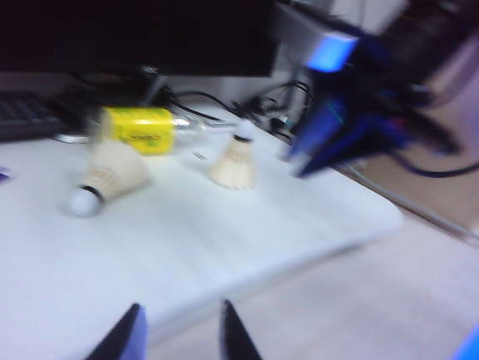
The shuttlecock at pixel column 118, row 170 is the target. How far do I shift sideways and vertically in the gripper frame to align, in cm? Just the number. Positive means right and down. -9.9, 11.7
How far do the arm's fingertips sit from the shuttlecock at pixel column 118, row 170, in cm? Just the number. 31.0
